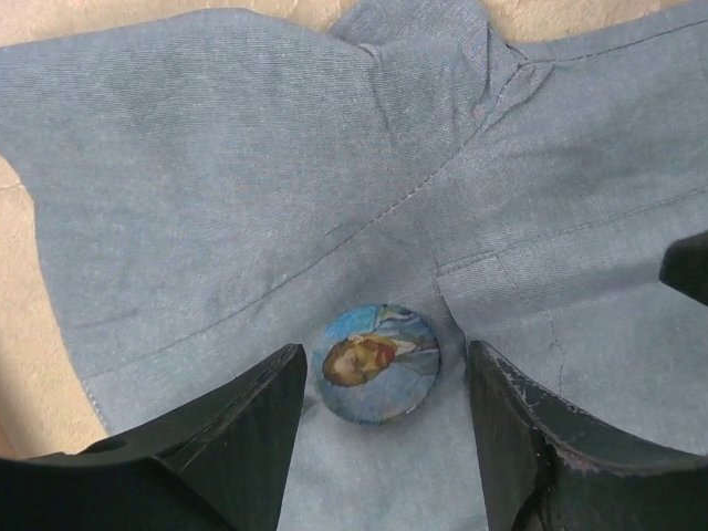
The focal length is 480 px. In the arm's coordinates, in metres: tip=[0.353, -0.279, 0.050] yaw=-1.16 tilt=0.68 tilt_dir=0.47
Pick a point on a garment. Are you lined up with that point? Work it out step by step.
Garment: at (282, 174)
Spot straight below the gripper: (390, 339)
Offset right in the picture ≈ -0.033 m
Offset up in the picture ≈ 0.054 m
Picture right, in the arm's axes = (cos(yaw), sin(yaw)) = (cos(-1.16), sin(-1.16)) = (0.399, -0.917)
Picture up, in the arm's axes = (-sin(yaw), cos(yaw)) = (0.917, 0.399)
Move = offset right × picture right + offset up × picture up = -0.033 × (0.399, -0.917) + 0.054 × (0.917, 0.399) = (0.036, 0.052) m
New position = tip + move = (0.353, -0.279) + (0.036, 0.052) = (0.389, -0.227) m
Length of the move = √(0.036² + 0.052²) = 0.063 m
Lined up (within 0.02 m)? 0.063 ≥ 0.02, so no
